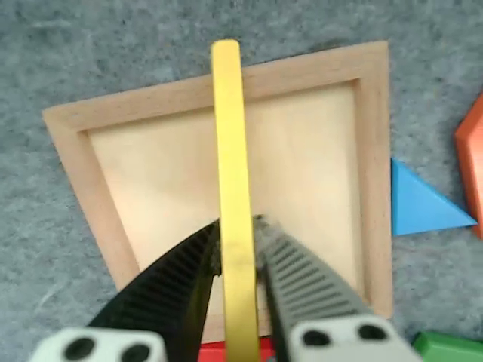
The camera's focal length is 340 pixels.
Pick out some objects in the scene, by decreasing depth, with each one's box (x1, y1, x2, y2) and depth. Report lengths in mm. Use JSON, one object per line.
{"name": "wooden tray", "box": [44, 41, 392, 342], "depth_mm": 137}
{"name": "blue triangle block", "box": [392, 158, 477, 235], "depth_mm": 137}
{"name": "orange block", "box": [455, 94, 483, 239], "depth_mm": 126}

